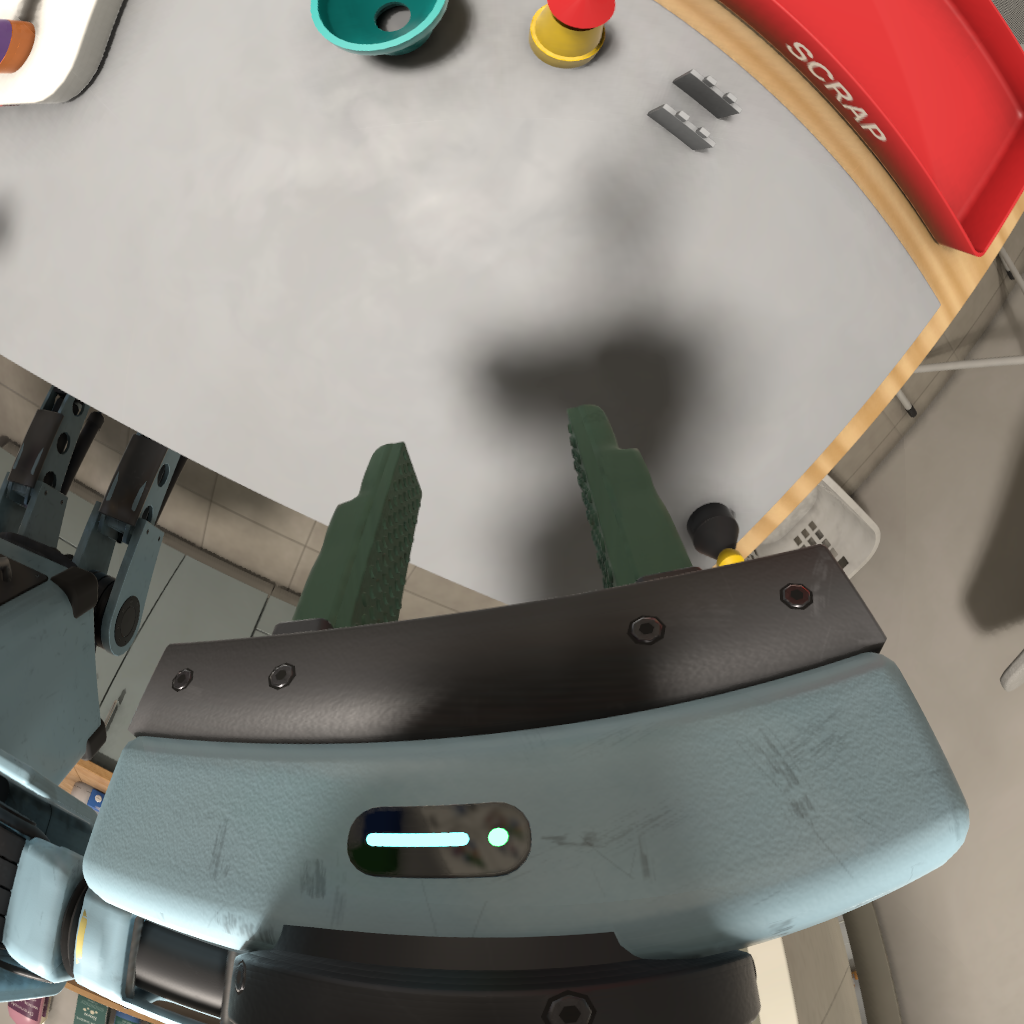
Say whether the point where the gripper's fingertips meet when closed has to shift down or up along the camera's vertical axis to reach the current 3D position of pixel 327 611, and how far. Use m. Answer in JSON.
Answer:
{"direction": "down", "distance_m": 0.037}

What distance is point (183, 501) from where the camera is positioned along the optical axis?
4.361 feet

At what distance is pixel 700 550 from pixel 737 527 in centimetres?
3.0

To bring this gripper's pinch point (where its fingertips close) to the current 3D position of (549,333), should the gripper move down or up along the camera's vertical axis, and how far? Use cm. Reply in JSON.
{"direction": "up", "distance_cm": 7.7}

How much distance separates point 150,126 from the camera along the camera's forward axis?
165 mm

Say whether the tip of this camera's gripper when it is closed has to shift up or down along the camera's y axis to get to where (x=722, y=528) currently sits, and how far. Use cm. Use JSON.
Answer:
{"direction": "down", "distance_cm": 2.9}

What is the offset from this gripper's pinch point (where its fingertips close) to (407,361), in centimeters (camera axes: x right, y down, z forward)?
(-5.1, -6.4, 11.2)

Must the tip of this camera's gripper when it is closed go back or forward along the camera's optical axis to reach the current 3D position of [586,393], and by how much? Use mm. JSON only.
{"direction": "forward", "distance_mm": 126}

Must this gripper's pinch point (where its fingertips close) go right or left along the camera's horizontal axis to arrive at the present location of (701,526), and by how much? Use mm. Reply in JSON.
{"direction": "right", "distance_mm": 131}

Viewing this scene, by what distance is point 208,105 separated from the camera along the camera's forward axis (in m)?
0.17

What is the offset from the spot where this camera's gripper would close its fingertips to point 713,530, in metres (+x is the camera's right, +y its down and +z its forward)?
(0.138, 0.030, 0.157)

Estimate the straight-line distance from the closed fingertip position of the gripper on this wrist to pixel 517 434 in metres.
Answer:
0.14

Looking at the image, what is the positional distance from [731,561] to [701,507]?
0.05 m

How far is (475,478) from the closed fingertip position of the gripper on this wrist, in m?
0.16

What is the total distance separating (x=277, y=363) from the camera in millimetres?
259

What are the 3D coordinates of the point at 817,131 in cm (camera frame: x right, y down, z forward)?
(17.1, -21.2, 18.6)

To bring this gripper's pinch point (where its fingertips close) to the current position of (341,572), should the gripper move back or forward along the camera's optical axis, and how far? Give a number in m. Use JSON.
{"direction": "back", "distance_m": 0.051}

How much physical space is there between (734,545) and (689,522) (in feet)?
0.12

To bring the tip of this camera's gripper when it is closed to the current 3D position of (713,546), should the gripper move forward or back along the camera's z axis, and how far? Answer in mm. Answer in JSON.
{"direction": "forward", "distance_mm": 156}

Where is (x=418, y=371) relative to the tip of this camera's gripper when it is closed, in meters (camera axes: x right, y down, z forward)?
(-0.045, -0.059, 0.115)
